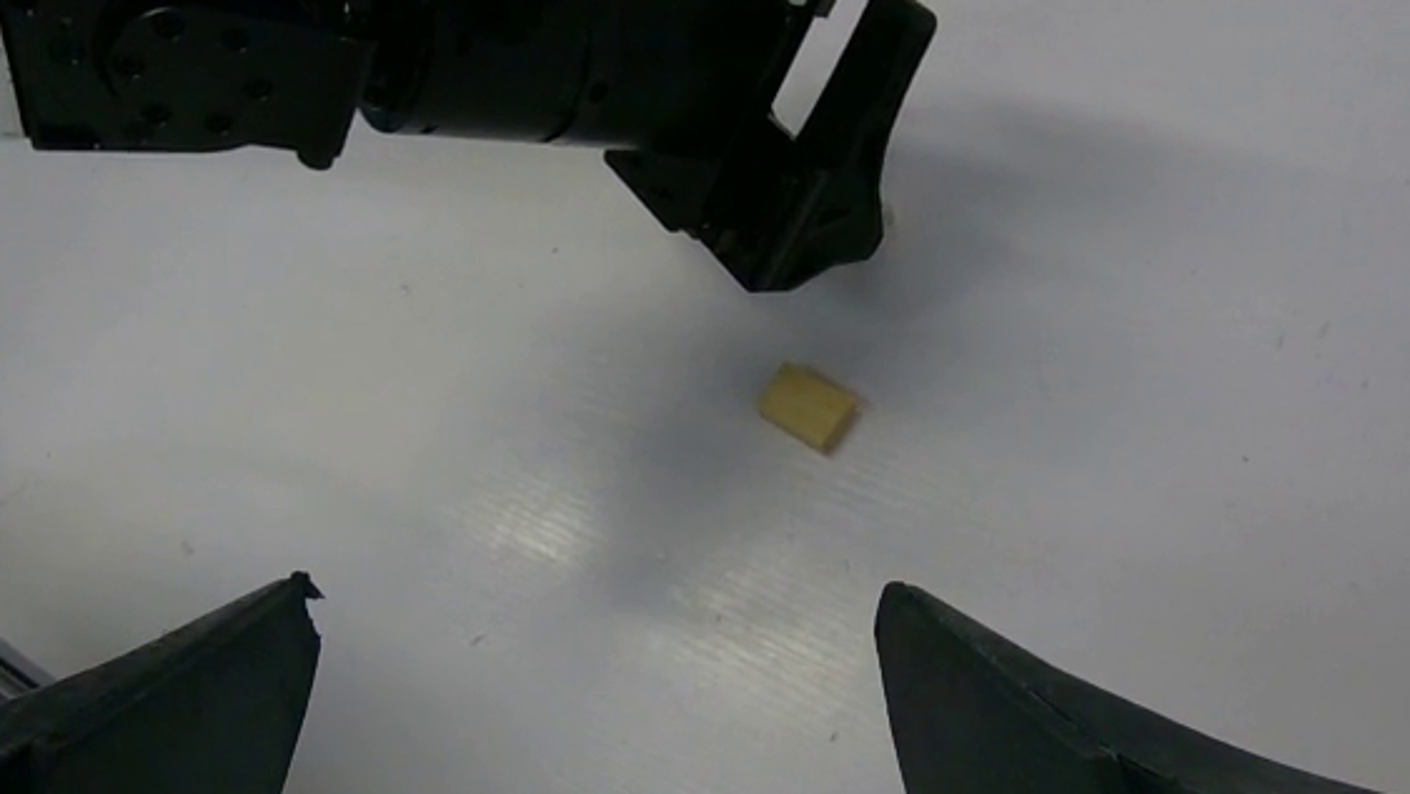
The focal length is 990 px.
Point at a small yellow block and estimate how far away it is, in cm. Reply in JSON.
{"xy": [817, 412], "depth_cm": 36.7}
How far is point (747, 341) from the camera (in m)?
0.397
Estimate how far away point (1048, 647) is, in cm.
32.5
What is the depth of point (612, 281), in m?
0.429
